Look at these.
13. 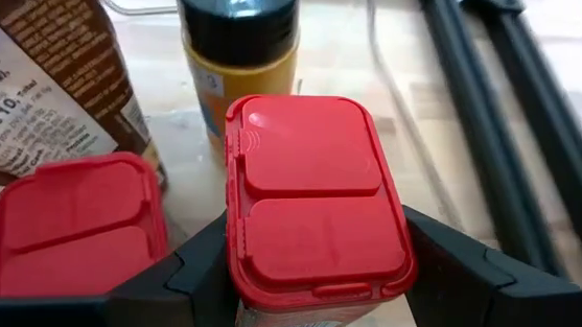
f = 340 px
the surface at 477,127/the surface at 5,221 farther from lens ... the surface at 477,127
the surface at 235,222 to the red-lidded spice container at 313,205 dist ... 2 cm
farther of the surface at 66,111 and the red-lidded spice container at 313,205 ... the surface at 66,111
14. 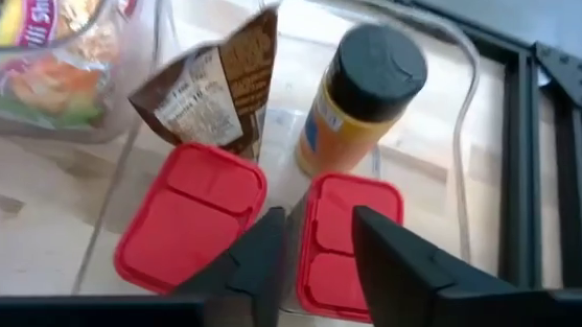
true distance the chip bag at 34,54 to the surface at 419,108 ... 28 cm
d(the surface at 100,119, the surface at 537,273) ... 31 cm
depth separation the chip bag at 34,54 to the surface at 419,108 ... 9 cm
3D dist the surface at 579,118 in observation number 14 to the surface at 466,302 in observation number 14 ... 34 cm
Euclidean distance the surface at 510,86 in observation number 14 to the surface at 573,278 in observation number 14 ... 17 cm
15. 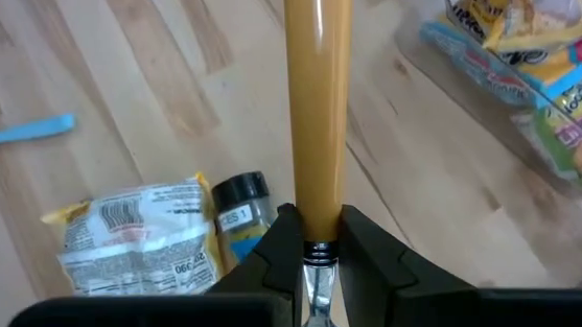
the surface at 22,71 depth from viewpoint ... 33 cm
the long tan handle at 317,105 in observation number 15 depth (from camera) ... 9 cm
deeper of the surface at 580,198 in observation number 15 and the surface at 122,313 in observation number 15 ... the surface at 580,198 in observation number 15
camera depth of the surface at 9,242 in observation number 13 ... 9 cm
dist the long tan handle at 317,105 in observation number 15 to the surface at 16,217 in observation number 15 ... 33 cm
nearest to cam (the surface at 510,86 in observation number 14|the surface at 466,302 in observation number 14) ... the surface at 466,302 in observation number 14
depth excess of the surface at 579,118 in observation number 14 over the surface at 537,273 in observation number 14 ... 7 cm
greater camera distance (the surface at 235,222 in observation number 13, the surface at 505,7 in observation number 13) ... the surface at 505,7 in observation number 13
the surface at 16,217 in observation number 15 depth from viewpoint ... 30 cm
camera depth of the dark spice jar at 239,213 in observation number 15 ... 25 cm
